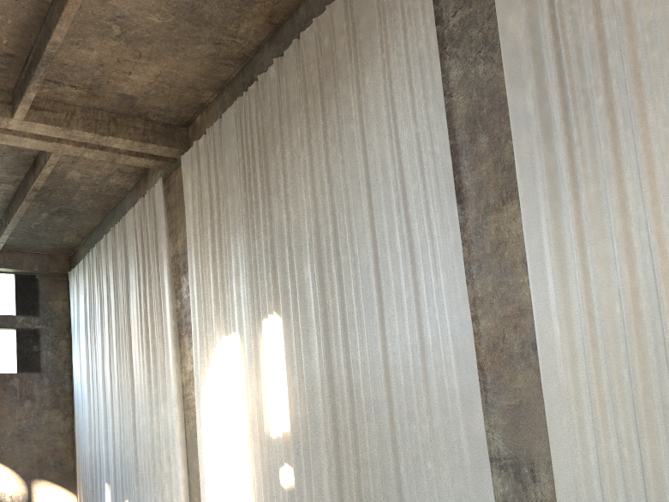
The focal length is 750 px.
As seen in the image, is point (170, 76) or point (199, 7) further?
point (170, 76)

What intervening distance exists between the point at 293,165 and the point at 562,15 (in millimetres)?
5258

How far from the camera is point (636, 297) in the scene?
23.6 ft

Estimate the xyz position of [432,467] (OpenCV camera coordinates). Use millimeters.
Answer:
(1216, 2657, 9089)

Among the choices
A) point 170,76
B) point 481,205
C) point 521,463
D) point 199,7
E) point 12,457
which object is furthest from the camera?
point 12,457

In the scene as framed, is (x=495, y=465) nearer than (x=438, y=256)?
Yes

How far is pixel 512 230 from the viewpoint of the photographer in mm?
8755

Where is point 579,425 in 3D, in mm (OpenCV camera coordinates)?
(2445, 1734, 7468)

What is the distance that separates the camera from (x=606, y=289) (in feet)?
24.4

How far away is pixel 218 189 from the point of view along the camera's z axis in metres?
14.8

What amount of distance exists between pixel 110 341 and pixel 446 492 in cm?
1289

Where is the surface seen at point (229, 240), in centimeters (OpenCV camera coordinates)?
(-198, -19, 1423)

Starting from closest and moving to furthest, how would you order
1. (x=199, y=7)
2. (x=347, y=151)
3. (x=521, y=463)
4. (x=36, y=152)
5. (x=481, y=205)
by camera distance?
(x=521, y=463), (x=481, y=205), (x=347, y=151), (x=199, y=7), (x=36, y=152)

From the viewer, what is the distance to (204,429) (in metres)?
14.4

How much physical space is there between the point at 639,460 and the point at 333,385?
4.98 metres

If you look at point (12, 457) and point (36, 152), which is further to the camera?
point (12, 457)

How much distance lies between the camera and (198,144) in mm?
15722

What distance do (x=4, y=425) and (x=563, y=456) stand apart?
60.4ft

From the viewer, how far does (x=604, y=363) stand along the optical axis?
7.37 metres

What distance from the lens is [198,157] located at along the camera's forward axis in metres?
15.6

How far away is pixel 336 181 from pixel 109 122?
6422mm

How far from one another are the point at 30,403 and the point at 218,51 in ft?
43.2

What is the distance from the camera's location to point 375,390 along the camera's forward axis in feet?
33.3
